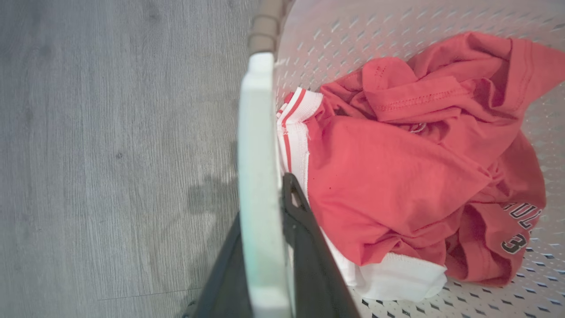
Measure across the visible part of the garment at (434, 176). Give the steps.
Physical size ~ 19.3 cm
Opposite edges: (414, 56), (451, 277)
Size in pixels = sqrt((451 - 414)**2 + (277 - 56)**2) = 224 px
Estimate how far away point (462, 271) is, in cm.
17.6
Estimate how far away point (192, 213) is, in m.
0.356
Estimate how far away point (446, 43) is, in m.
0.164
